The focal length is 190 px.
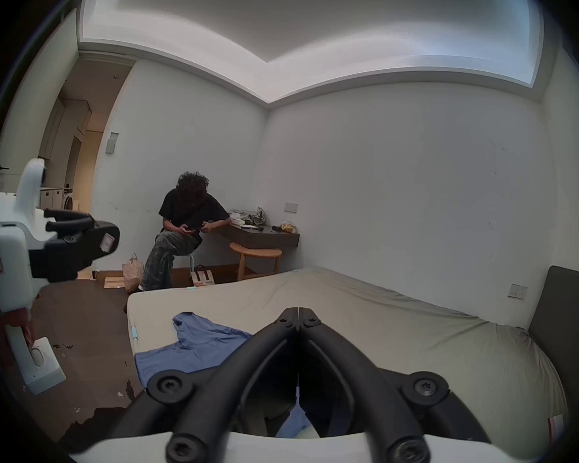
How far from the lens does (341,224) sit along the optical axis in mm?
1569

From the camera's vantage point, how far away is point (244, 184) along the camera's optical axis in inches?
92.66

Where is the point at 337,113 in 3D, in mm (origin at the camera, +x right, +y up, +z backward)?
(470, 1191, -1598)

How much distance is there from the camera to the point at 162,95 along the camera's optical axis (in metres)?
1.323

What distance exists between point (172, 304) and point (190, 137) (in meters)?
1.791

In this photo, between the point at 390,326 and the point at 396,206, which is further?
the point at 396,206

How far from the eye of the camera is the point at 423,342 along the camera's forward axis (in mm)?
608

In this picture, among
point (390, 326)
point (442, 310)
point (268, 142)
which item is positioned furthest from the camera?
point (268, 142)

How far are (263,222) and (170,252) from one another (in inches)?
44.04

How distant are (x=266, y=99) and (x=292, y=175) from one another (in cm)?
123.4

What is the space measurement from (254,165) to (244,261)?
1.521 metres

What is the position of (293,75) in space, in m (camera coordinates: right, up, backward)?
(0.020, 1.892, -1.737)

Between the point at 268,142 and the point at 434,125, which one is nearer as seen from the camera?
the point at 434,125

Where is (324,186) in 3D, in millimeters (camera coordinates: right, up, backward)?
(328, 425, -1691)

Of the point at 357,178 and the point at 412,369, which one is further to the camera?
the point at 357,178

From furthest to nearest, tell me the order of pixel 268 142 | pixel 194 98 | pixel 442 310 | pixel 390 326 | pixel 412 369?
pixel 268 142 > pixel 194 98 > pixel 442 310 > pixel 390 326 > pixel 412 369

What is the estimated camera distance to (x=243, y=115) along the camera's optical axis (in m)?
2.073

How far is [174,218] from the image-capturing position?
141.1 cm

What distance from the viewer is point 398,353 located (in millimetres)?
557

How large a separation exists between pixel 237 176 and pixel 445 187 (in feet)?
7.249

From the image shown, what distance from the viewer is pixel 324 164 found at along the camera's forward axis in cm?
169.8

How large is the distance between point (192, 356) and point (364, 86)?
2303mm

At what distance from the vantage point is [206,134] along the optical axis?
1830 millimetres
